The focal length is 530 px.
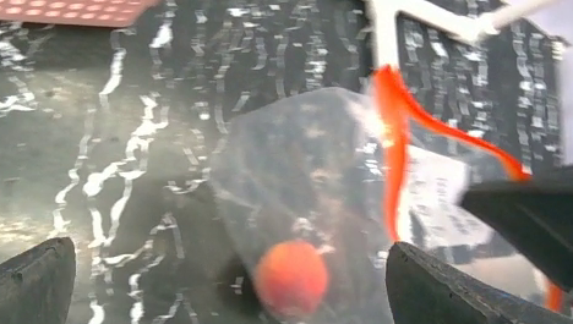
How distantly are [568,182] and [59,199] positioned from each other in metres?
0.348

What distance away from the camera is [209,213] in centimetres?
48.7

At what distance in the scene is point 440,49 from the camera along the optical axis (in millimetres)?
788

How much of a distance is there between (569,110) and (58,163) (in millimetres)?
903

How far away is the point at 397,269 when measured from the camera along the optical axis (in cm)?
14.2

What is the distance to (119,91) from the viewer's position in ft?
1.515

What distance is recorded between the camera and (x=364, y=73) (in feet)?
2.199

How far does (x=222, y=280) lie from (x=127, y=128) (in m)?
0.161

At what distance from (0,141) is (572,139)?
0.921m

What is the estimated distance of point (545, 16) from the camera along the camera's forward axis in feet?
3.256

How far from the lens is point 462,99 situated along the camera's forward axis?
78.9cm

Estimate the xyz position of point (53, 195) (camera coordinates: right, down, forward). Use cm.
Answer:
(-18.5, 2.6, 40.3)

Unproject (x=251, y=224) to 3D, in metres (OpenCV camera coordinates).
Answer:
(-0.034, 0.059, 0.493)

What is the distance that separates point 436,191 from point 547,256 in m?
0.071

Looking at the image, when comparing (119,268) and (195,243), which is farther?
(195,243)

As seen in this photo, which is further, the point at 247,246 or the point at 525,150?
the point at 525,150

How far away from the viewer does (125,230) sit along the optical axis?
432 mm

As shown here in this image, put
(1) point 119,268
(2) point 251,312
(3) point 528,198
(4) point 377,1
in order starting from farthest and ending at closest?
1. (4) point 377,1
2. (2) point 251,312
3. (1) point 119,268
4. (3) point 528,198

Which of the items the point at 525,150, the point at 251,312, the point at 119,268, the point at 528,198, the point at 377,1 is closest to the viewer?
the point at 528,198

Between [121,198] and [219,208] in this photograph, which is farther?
[219,208]

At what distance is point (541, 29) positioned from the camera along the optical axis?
3.291 feet

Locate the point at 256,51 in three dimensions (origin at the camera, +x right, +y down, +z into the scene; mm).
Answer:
(-33, -117, 572)

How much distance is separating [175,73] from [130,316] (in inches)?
8.97
